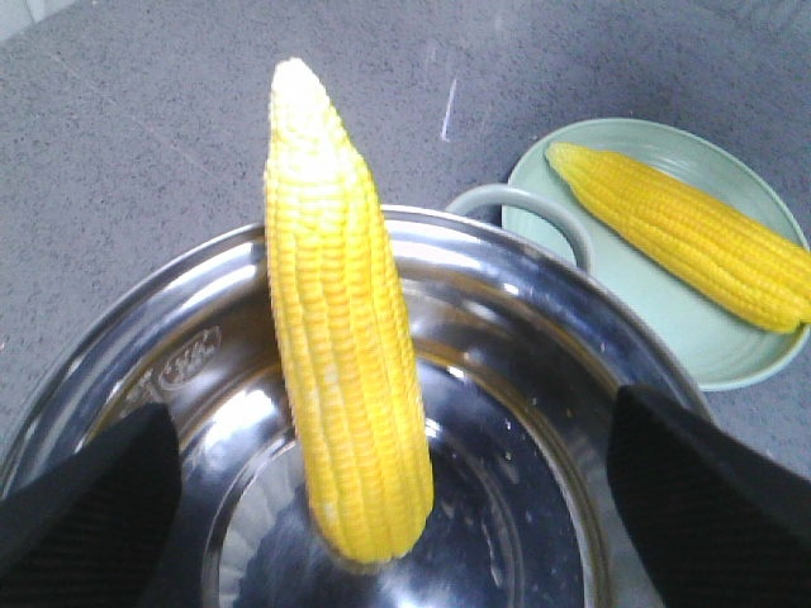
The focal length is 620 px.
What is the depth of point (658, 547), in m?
0.094
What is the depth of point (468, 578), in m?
0.273
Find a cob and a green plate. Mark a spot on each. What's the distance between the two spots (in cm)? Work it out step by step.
Cob: pixel (336, 291), depth ≈ 20.8 cm
Green plate: pixel (727, 354), depth ≈ 37.9 cm
Difference across the image ≈ 22.5 cm
Depth difference = 37.9 - 20.8 = 17.1 cm
Distance = √(difference across the image² + depth difference²) = √(22.5² + 17.1²) = 28.3 cm
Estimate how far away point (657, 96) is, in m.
0.501
